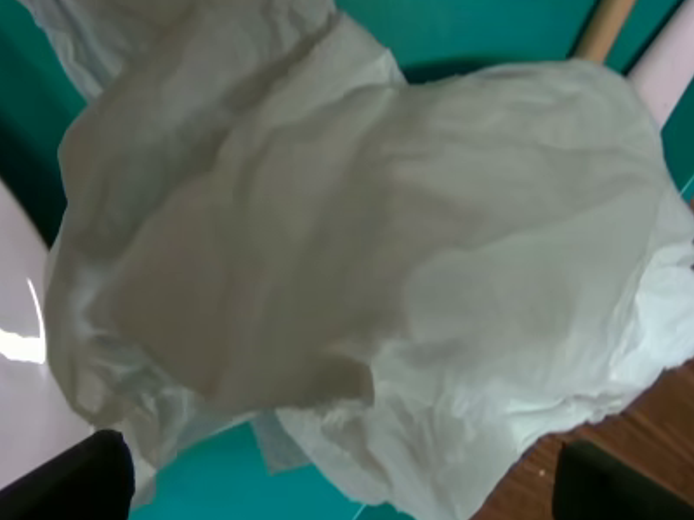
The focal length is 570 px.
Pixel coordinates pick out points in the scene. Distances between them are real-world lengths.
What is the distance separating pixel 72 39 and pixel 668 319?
15.7 cm

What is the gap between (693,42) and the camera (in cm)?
14.4

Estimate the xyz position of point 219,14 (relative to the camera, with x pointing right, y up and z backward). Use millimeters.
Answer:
(-24, 45, -104)

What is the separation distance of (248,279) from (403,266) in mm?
29

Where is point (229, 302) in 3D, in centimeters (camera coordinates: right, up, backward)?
(-2.2, -0.8, -10.5)

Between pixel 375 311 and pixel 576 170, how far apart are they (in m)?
0.05

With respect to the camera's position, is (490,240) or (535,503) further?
(535,503)

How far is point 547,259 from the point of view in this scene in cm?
11.2

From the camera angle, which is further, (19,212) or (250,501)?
(250,501)

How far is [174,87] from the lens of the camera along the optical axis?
10.4cm

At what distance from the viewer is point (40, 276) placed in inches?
5.20

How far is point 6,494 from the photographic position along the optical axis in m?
0.07

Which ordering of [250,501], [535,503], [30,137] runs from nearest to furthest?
[30,137], [250,501], [535,503]

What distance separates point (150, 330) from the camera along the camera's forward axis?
0.11 meters

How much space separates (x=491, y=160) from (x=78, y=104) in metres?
0.09

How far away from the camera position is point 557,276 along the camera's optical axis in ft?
0.37

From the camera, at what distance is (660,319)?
0.485ft

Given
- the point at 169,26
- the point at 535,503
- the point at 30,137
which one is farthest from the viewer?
the point at 535,503

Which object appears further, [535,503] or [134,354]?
[535,503]

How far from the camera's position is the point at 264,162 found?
0.11 meters

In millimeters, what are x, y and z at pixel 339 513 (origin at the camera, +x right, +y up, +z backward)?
(-3, -87, -191)

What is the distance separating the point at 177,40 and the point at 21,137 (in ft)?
0.17
